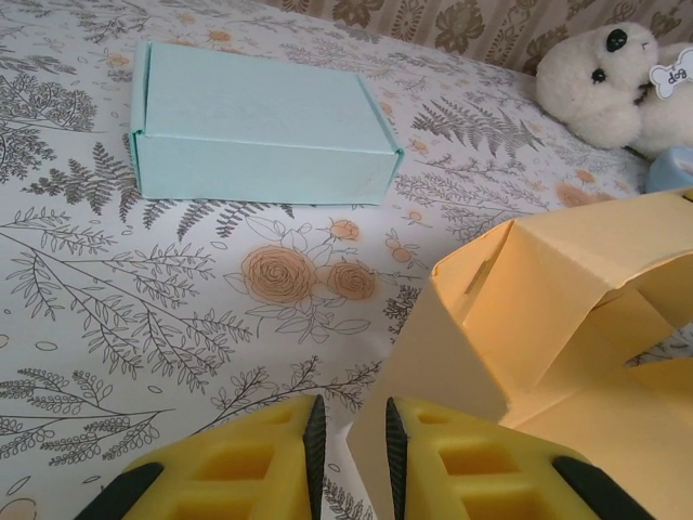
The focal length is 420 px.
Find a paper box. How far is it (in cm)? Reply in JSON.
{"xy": [523, 329], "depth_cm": 13.9}
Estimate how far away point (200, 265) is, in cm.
21.8
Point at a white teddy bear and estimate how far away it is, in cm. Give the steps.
Pixel: (592, 78)
Edges: (615, 25), (615, 147)
Size in the image = 147 - 25 = 122 px
Physical size ≈ 12.1 cm
Distance from the camera = focal length · physical size / size in the image = 420 · 12.1 / 122 = 41.7 cm
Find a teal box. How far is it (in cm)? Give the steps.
Pixel: (230, 127)
Edges: (132, 120), (391, 128)
Size in the image = √((391 - 132)² + (128 - 120)²) = 259 px
Physical size ≈ 15.2 cm
Distance from the camera = focal length · physical size / size in the image = 420 · 15.2 / 259 = 24.6 cm
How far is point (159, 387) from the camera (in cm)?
17.3
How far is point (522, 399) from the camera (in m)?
0.22
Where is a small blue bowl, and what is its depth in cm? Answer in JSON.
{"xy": [672, 168], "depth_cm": 39.7}
